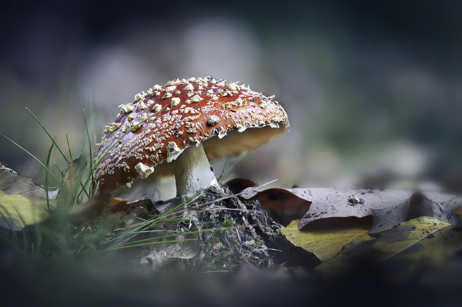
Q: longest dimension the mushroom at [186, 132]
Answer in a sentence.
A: Measured along its longest side, the mushroom at [186, 132] is about 98 millimetres.
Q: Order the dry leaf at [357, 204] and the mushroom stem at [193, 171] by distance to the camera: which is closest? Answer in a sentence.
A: Measured from the camera, the closer of the dry leaf at [357, 204] and the mushroom stem at [193, 171] is the dry leaf.
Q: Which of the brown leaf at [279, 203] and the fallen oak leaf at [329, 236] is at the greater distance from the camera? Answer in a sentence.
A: In this photo, of the brown leaf at [279, 203] and the fallen oak leaf at [329, 236], the more distant one is the brown leaf.
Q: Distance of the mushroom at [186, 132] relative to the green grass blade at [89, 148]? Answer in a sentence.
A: The actual distance between the green grass blade at [89, 148] and the mushroom at [186, 132] is close to 42 millimetres.
